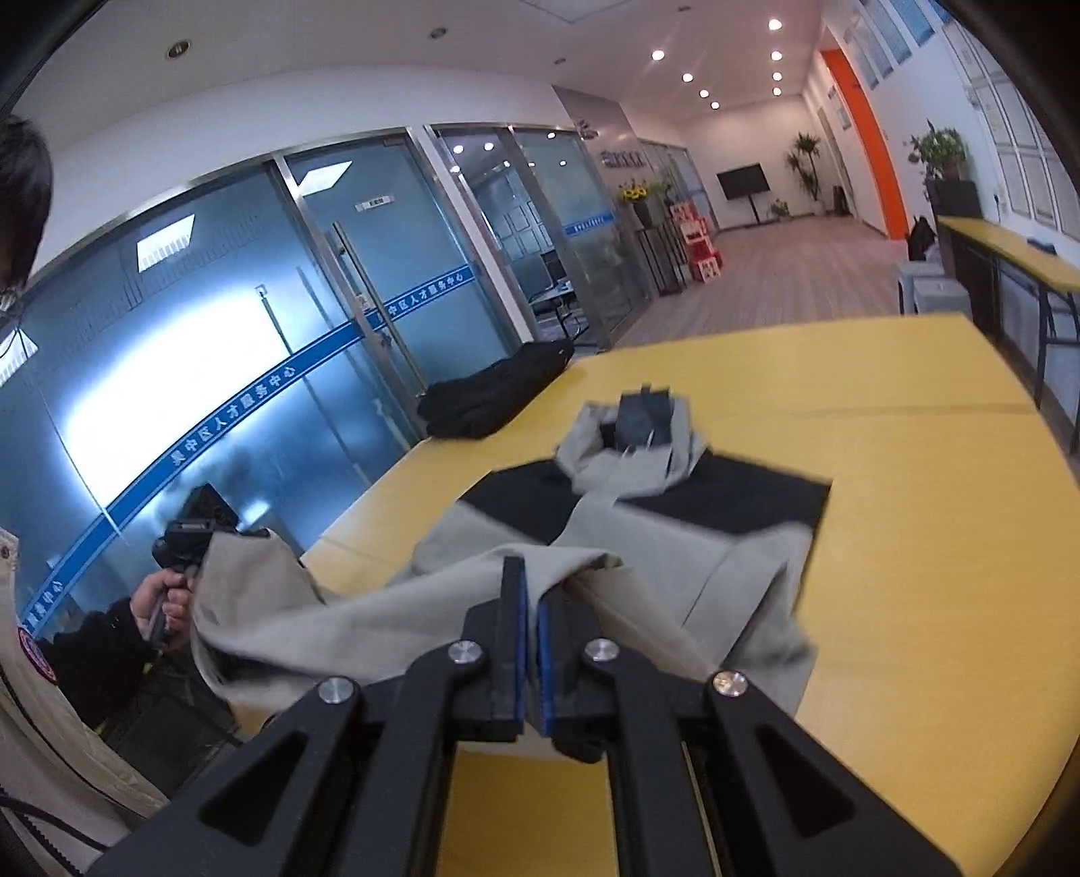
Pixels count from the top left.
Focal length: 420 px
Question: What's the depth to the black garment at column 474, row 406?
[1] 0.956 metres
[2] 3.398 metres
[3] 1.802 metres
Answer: 1

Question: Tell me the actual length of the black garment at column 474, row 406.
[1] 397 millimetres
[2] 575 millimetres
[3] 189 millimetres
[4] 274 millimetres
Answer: 1

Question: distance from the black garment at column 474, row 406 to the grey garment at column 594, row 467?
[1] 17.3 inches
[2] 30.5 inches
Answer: 1

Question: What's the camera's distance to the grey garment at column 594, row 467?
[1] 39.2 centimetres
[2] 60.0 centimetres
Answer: 2

